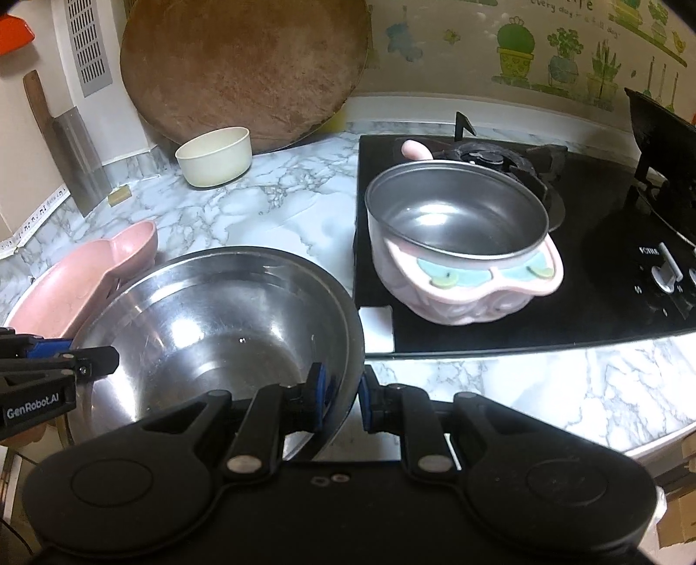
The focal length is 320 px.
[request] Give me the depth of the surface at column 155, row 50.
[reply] approximately 0.316 metres
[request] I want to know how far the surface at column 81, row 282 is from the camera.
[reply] approximately 0.265 metres
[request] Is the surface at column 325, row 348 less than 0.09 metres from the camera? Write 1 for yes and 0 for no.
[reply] 0
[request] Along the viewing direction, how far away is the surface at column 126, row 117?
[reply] approximately 0.408 metres
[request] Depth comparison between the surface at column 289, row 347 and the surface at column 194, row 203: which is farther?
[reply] the surface at column 194, row 203
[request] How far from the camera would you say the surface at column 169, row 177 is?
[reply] approximately 0.480 metres
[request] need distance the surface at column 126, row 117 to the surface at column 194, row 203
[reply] approximately 0.257 metres
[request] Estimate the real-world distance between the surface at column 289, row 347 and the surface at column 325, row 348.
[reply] approximately 0.034 metres
